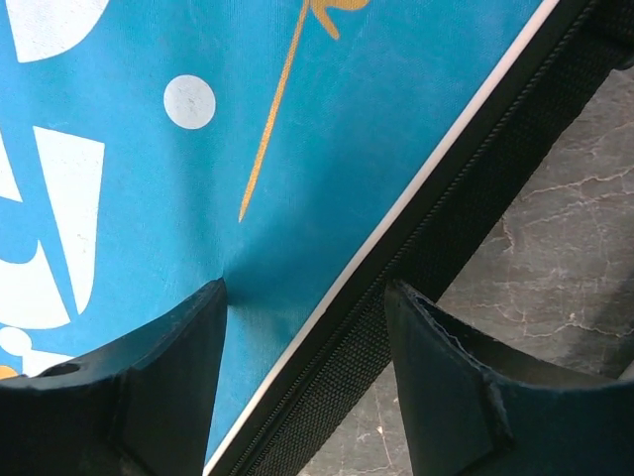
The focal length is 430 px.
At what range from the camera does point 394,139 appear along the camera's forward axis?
123 millimetres

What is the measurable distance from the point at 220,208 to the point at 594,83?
0.11 m

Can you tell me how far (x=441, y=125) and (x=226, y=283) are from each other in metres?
0.09

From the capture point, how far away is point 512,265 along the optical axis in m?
0.15

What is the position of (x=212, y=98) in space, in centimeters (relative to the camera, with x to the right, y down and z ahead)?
(-3.1, -4.1, 12.7)

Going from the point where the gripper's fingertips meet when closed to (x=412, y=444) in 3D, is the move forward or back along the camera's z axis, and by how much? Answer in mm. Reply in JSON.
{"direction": "back", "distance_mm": 37}

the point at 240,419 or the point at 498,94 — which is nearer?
the point at 498,94

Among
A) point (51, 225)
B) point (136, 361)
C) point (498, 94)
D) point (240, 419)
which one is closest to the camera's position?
point (136, 361)

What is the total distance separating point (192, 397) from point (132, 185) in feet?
0.24

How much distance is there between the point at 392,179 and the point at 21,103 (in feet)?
0.39

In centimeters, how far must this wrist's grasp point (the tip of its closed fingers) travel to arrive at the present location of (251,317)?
2.3

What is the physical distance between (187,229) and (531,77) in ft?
0.36

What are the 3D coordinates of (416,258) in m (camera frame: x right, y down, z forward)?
(0.032, 0.007, 0.137)

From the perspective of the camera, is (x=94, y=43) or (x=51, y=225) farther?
(x=51, y=225)

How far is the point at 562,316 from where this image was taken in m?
0.15

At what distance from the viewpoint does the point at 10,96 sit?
0.437ft

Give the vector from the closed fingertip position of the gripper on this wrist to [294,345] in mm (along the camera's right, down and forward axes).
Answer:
(-4, 21, 3)

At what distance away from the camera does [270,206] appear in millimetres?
136

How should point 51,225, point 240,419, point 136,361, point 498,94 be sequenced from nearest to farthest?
point 136,361, point 498,94, point 51,225, point 240,419

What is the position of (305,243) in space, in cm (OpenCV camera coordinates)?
(-0.4, 0.2, 13.8)

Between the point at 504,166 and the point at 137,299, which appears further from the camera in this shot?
the point at 137,299

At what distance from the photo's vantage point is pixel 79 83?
0.13m

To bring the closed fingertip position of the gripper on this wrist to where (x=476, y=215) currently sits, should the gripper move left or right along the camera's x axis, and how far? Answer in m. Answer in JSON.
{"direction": "right", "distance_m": 0.053}

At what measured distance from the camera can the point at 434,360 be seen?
3.63 inches

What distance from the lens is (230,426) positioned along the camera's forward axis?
169 millimetres

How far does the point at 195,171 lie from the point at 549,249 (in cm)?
11.9

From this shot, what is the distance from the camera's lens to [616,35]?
111 mm
